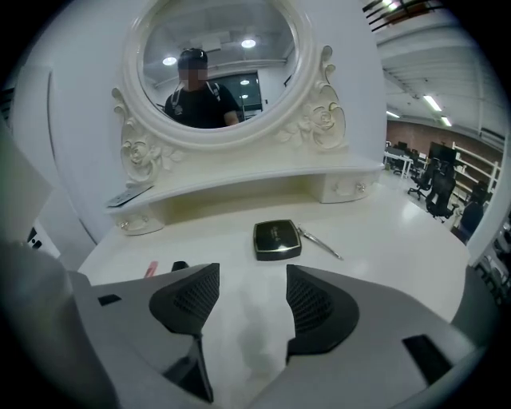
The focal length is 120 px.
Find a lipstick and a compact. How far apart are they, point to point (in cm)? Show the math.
Lipstick: pixel (180, 265), depth: about 14.2 cm
Compact: pixel (277, 240), depth: about 16.5 cm
Gap in the image plane: about 13.9 cm
Depth gap = 16.5 - 14.2 = 2.3 cm
Straight-line distance = sqrt(gap in the image plane^2 + depth gap^2) = sqrt(13.9^2 + 2.3^2) = 14.1 cm
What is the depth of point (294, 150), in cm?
29.7
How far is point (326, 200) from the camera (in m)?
0.251
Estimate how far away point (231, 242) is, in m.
0.199
